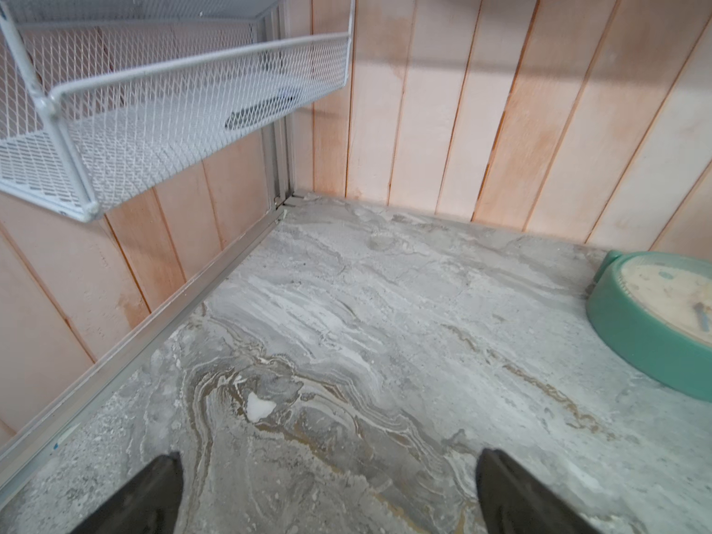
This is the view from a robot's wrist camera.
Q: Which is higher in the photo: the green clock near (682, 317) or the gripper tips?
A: The green clock near (682, 317).
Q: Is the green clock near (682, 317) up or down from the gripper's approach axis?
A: Down.
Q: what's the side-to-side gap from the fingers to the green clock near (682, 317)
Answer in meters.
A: 0.262 m to the right.
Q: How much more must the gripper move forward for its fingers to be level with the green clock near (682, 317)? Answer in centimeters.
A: About 13.4 cm.
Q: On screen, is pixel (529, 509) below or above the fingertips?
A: Below.
